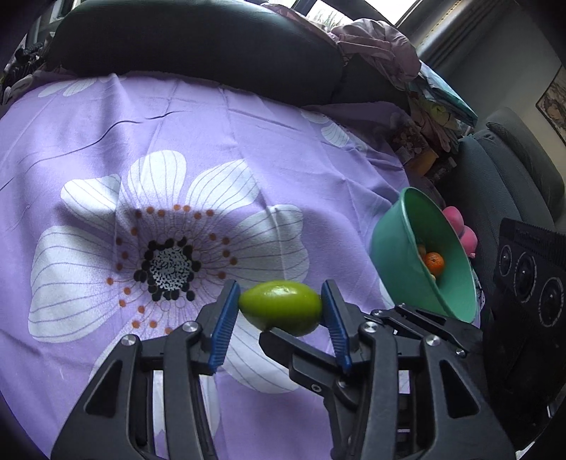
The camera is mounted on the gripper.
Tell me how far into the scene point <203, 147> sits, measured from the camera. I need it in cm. 21.7
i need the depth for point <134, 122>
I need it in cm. 18.3
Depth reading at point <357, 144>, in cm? 43.0
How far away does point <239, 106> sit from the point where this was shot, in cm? 31.4
